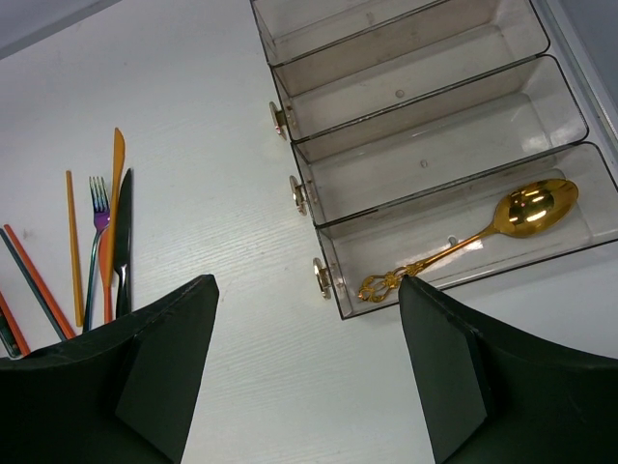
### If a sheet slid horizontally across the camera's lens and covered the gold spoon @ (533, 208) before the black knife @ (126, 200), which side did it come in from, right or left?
Right

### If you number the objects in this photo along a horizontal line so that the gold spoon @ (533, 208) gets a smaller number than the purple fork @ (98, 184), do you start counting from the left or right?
Right

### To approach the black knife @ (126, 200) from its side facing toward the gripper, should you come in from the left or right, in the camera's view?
Right

